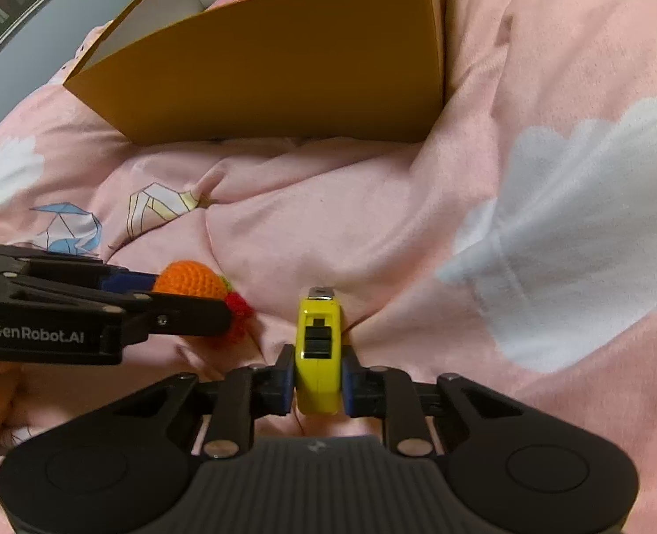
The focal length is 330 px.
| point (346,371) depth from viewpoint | 0.107 m. |
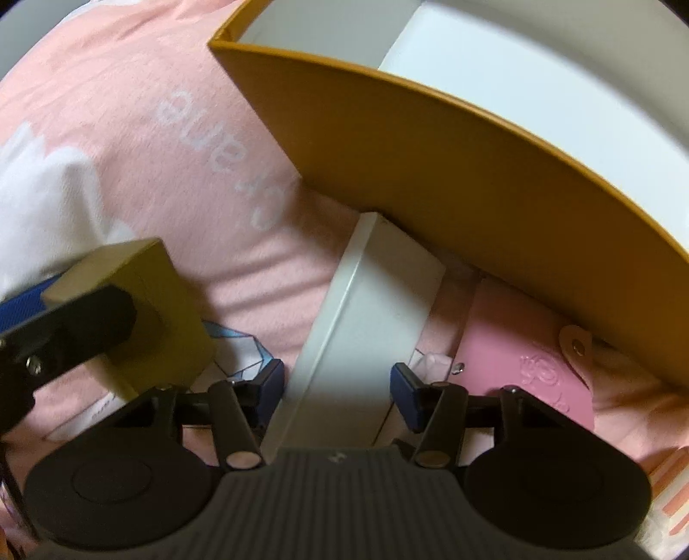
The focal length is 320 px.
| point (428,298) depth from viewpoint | 0.141 m. |
